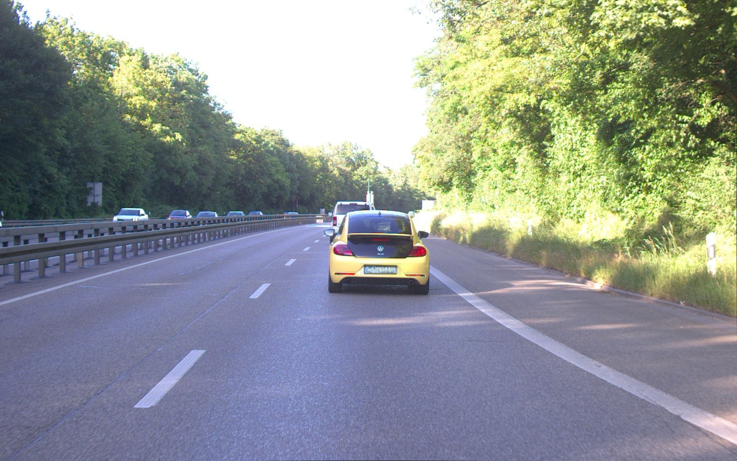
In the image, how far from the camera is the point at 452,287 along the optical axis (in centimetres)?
2471

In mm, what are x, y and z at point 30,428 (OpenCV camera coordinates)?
(-2260, 1352, 8860)

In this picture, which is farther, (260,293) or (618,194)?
(618,194)

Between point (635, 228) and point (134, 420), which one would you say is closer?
point (134, 420)

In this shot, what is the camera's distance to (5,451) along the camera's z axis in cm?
815

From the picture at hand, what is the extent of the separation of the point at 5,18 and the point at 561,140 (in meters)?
39.3

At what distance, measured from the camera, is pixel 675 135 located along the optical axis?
33.0 m

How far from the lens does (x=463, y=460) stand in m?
8.02

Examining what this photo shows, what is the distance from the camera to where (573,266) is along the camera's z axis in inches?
1281

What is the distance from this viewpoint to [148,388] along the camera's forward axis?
1090 cm

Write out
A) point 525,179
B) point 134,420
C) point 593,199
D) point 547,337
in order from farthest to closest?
point 525,179
point 593,199
point 547,337
point 134,420

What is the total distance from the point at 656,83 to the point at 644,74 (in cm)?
56

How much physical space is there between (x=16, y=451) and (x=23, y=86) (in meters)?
73.7

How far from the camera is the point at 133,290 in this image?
72.4 ft

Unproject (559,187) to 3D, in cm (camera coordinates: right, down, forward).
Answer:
(790, -155, 5357)

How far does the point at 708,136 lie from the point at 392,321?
2018 cm

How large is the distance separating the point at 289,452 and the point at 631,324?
33.9 feet

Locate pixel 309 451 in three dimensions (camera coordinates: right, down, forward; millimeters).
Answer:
(-349, 1398, 8187)

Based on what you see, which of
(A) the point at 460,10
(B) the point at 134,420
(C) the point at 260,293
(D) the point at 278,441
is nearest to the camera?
(D) the point at 278,441

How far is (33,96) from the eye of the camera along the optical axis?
7749 centimetres

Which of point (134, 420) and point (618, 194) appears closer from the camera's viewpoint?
point (134, 420)

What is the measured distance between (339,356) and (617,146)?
93.3 ft

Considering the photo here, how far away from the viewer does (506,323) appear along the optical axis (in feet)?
57.5
